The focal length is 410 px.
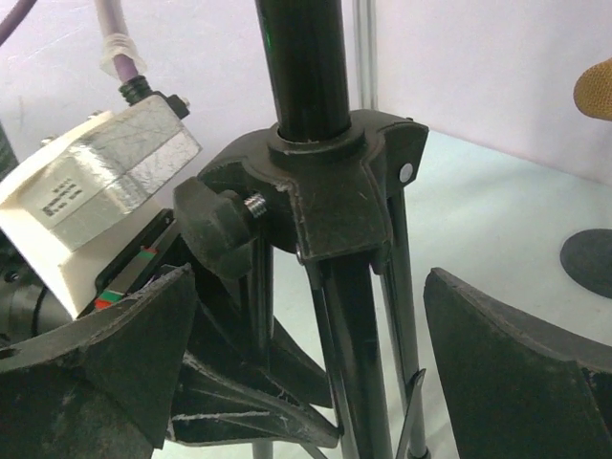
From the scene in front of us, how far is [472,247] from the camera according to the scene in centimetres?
53.4

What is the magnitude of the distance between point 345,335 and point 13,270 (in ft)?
0.487

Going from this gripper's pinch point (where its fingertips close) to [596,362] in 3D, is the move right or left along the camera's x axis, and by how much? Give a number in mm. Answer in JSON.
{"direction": "right", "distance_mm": 47}

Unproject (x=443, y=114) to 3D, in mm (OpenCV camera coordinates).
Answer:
(262, -220, 781)

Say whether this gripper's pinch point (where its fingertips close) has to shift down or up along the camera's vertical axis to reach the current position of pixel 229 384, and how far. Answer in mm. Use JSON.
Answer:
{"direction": "down", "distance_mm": 48}

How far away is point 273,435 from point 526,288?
1.247 feet

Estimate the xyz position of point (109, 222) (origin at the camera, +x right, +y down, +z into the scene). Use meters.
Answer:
(-0.062, -0.002, 0.131)

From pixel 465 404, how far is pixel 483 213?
52.4cm

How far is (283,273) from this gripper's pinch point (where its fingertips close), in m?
0.398

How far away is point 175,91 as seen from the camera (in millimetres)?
653

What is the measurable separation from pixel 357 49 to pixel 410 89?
0.448 ft

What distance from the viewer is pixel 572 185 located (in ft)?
1.995

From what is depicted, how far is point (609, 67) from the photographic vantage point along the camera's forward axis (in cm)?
29.5

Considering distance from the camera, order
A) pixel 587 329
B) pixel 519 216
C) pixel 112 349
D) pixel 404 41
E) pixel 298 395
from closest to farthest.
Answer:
pixel 112 349
pixel 298 395
pixel 587 329
pixel 519 216
pixel 404 41

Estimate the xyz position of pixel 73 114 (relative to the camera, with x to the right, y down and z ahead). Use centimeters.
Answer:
(-32.6, -16.2, 58.0)

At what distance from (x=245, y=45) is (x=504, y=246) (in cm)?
51.4

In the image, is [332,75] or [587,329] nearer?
[332,75]

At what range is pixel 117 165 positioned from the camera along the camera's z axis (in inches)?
4.89

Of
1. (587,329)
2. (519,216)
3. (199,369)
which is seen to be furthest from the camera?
(519,216)

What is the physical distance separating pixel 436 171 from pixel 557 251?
0.795 ft

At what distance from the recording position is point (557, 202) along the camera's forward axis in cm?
58.1

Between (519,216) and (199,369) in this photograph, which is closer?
(199,369)

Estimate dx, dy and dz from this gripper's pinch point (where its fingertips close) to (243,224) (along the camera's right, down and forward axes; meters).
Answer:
(-0.021, -0.019, -0.015)

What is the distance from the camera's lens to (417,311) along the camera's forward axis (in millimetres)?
463

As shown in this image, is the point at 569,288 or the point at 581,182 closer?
the point at 569,288

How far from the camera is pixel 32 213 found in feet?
0.429

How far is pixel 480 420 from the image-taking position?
3.90 inches
